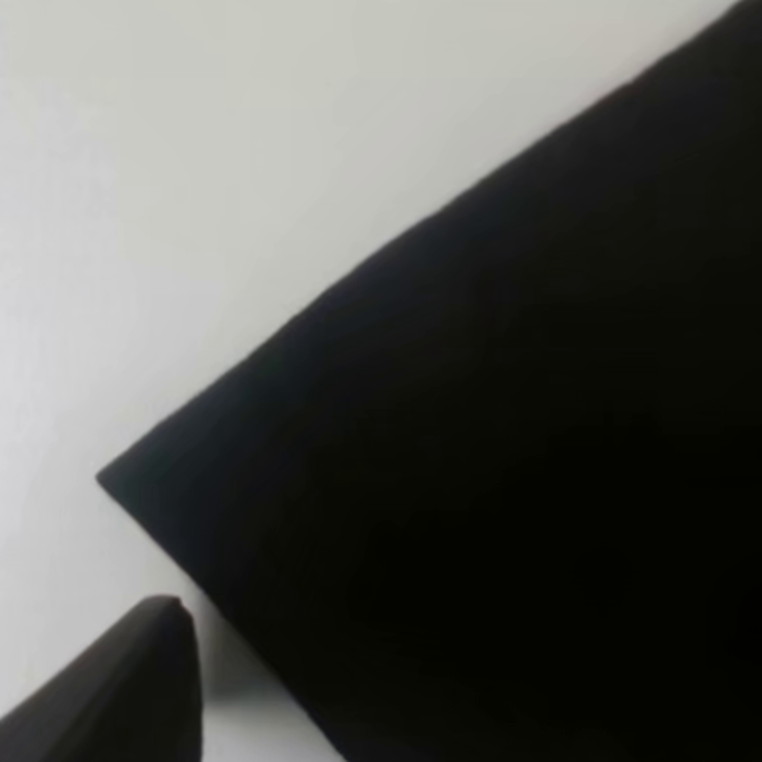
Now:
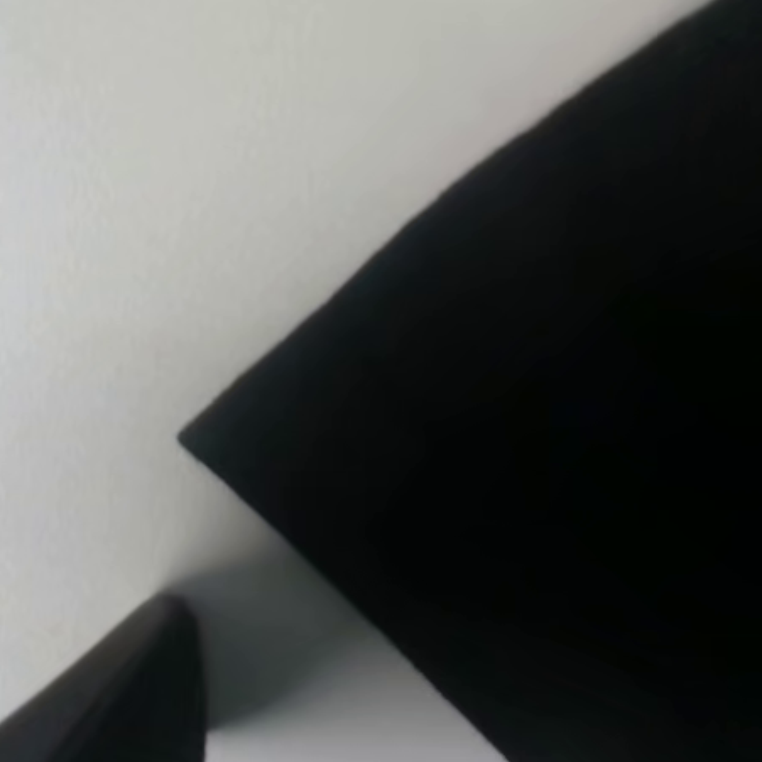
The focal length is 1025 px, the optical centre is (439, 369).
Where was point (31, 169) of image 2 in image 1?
[145, 148]
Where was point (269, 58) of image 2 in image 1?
[366, 64]
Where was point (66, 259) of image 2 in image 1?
[167, 231]
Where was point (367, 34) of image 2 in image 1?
[453, 49]
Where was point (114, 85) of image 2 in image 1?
[227, 78]
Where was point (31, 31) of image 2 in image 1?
[160, 26]
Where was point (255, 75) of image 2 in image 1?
[352, 78]
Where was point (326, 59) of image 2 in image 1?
[416, 69]
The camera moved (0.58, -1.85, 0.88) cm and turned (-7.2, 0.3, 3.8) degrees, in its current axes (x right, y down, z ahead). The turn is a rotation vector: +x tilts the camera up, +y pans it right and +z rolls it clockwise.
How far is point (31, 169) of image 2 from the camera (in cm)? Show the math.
Same point in image 1: (145, 148)
Lens distortion: small
Corrected for the turn = (145, 148) rotated by (7.2, -0.3, -3.8) degrees = (110, 30)
Parallax in y = 30 - 169 = -139 px
Pixels from centre = 30 - 369 = -339 px
Depth = (focal length · move down - pixels from centre · move ahead) / parallax = (1025 · (-1.85) - (-339) · 0.88) / (-139) = (-1896.25 - (-298.32)) / (-139) = -1597.93 / (-139) = 11.5 cm
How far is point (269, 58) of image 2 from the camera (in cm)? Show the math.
Same point in image 1: (366, 64)
Lens distortion: small
Corrected for the turn = (366, 64) rotated by (7.2, -0.3, -3.8) degrees = (332, -76)
Parallax in y = -76 - 58 = -134 px
Pixels from centre = -76 - 369 = -445 px
Depth = (focal length · move down - pixels from centre · move ahead) / parallax = (1025 · (-1.85) - (-445) · 0.88) / (-134) = (-1896.25 - (-391.6)) / (-134) = -1504.65 / (-134) = 11.2 cm
